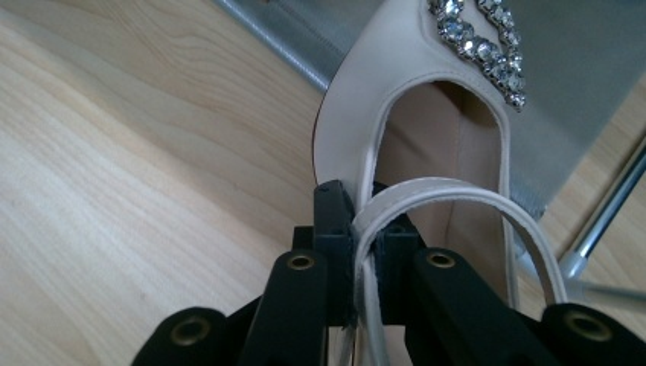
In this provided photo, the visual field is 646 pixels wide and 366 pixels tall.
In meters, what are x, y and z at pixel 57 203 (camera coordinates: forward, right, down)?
(0.174, -0.140, 0.011)

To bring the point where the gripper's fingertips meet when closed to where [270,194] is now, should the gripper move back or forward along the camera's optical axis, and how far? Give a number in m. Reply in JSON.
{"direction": "forward", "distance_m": 0.073}

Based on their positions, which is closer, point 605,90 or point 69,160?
point 69,160

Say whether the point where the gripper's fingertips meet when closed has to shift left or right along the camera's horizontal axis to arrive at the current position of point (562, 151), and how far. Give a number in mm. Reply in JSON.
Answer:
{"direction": "right", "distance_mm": 142}

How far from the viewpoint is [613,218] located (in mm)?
201

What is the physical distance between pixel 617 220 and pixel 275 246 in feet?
0.691

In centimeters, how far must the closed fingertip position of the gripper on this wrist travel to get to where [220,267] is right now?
9.9

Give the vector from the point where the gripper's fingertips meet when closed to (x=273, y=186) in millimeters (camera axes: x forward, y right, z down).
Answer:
(74, -36, -4)

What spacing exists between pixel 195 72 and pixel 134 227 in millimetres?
93

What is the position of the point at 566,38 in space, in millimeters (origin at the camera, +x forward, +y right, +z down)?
(217, 161, -95)

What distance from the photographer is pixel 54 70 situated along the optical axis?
7.22 inches

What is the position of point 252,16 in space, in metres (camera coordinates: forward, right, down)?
(0.197, -0.042, -0.100)

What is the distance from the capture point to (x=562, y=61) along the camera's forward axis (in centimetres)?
21.4

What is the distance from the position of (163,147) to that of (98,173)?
3.7 centimetres

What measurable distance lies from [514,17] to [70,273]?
0.991 ft

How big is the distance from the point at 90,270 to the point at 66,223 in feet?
0.093

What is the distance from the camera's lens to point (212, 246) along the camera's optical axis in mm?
179

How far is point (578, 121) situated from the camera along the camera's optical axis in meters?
0.210

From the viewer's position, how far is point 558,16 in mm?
218

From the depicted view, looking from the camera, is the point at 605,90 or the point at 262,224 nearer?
the point at 262,224

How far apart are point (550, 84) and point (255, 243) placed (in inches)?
8.25

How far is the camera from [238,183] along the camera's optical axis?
7.27 inches

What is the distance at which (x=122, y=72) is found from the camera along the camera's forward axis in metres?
0.187

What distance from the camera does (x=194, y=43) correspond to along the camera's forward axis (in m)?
0.194

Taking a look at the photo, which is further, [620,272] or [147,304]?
[620,272]
